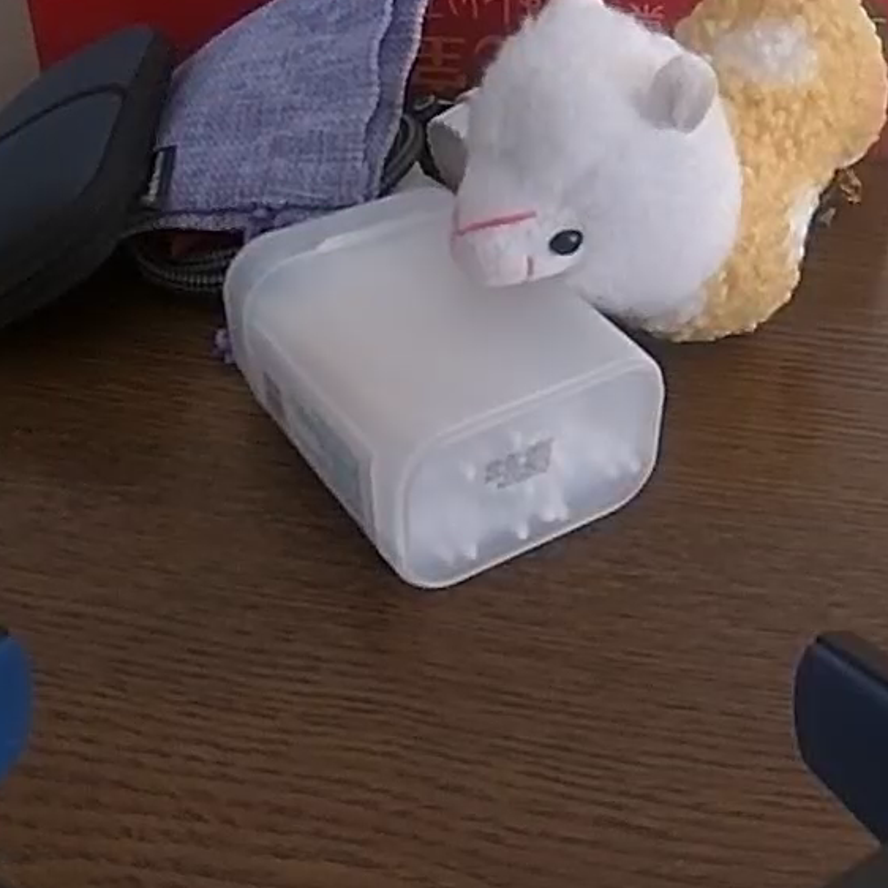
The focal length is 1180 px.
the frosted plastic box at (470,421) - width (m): 0.091
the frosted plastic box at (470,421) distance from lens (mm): 228
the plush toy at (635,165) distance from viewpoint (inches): 9.2
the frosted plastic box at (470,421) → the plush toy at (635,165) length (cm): 6.2
